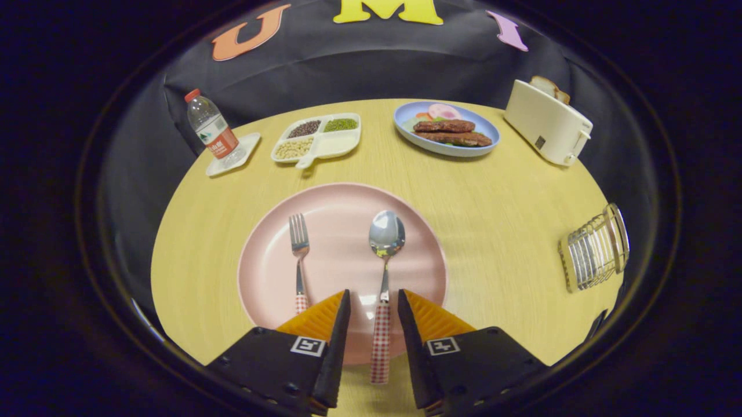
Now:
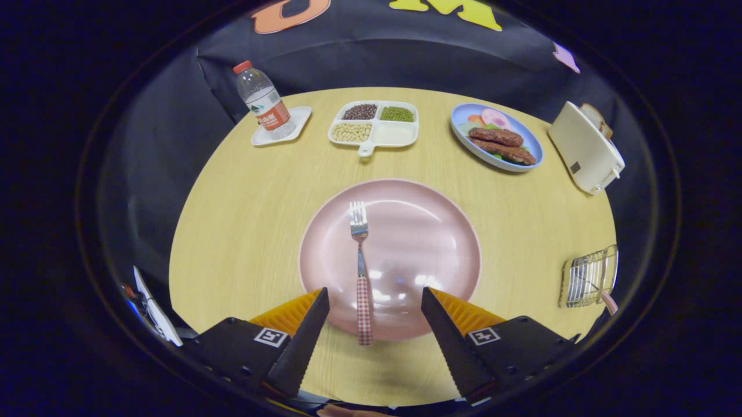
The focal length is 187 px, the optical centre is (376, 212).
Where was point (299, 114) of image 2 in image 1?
[250, 141]
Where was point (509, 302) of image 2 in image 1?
[501, 300]
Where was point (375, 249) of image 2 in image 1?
[319, 261]
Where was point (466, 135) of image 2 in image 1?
[411, 130]
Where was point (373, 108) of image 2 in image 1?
[317, 123]
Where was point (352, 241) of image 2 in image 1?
[292, 257]
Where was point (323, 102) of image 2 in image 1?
[273, 126]
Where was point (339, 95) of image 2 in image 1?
[288, 118]
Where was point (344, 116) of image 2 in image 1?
[289, 135]
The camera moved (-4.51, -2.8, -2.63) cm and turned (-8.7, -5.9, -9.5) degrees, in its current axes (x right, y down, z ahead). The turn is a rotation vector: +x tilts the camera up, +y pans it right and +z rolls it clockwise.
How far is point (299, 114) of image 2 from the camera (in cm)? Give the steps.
Same point in image 1: (250, 141)
Lens distortion: too large to triangulate
Depth ≈ 35.1 cm
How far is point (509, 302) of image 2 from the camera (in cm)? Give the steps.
Same point in image 1: (501, 300)
Lens distortion: too large to triangulate
Depth ≈ 17.2 cm
